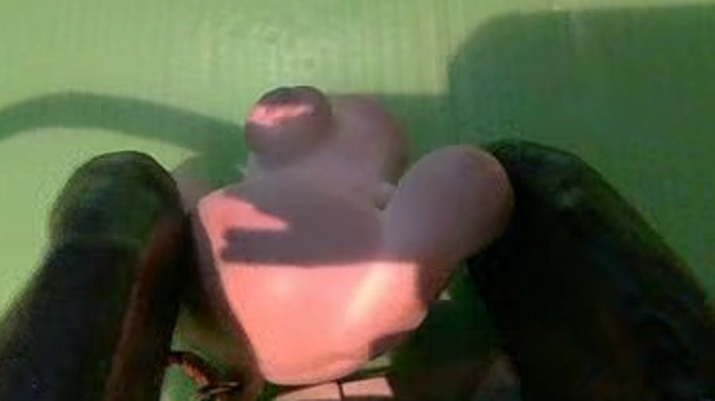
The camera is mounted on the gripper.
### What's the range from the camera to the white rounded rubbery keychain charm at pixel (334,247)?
89 millimetres

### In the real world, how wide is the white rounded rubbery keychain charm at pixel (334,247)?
38 millimetres

